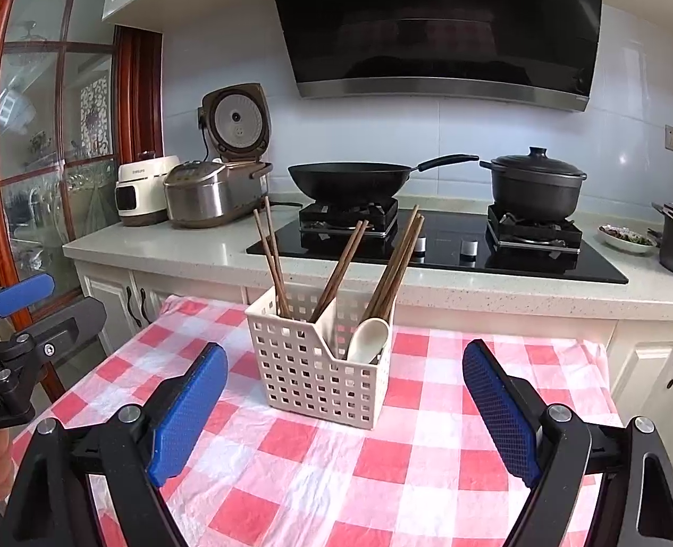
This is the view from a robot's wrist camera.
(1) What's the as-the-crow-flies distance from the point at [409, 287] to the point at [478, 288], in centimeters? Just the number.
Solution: 11.4
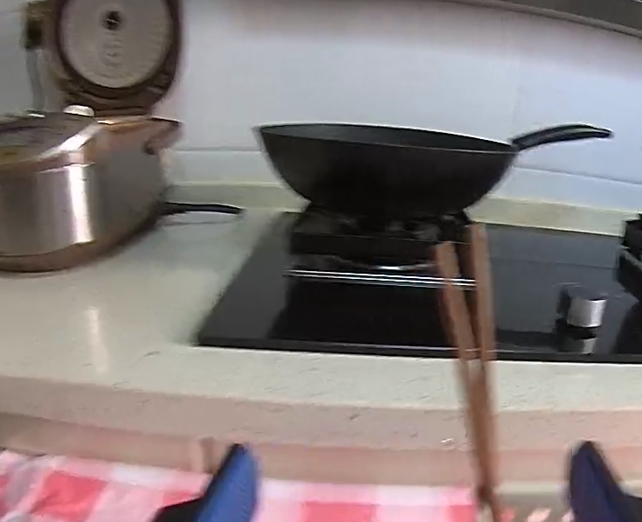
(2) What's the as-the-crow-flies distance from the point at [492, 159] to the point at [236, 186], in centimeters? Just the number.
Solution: 52.8
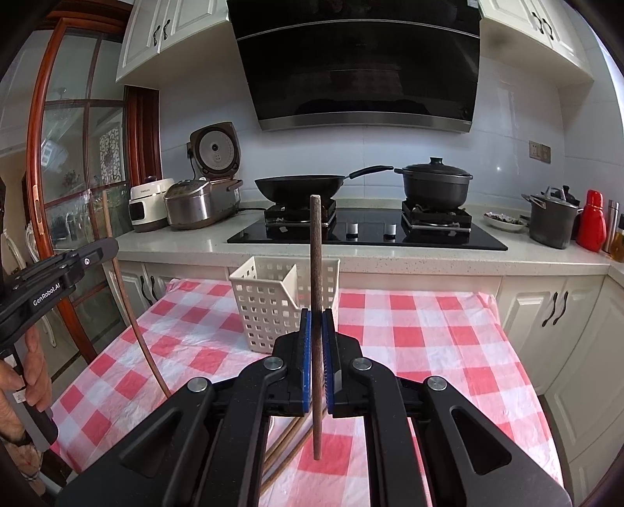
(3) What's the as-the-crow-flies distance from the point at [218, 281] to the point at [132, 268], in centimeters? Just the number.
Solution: 44.1
